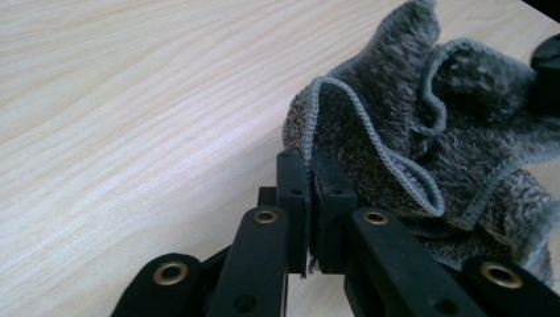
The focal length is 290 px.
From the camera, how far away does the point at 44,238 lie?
0.123 m

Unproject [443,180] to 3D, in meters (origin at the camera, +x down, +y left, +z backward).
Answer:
(0.007, -0.054, -0.095)

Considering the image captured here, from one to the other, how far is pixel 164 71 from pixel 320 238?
0.518 ft

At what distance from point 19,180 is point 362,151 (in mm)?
155

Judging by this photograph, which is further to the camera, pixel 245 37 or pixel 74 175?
pixel 245 37

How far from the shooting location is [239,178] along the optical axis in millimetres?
158

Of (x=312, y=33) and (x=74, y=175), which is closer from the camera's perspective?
(x=74, y=175)

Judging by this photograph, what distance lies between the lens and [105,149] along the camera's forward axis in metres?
0.150

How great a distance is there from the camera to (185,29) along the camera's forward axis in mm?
212

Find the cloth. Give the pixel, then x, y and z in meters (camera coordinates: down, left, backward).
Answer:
(429, 132), at (-0.009, -0.050, -0.095)

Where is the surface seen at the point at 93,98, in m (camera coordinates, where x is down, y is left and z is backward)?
(-0.035, 0.108, -0.165)

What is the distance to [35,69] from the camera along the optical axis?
16.7cm

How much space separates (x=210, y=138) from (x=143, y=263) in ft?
0.244

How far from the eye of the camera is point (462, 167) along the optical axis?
0.092 m

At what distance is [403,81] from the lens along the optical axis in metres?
0.096

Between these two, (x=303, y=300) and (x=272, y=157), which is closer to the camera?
(x=303, y=300)

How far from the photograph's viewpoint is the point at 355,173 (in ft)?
0.351
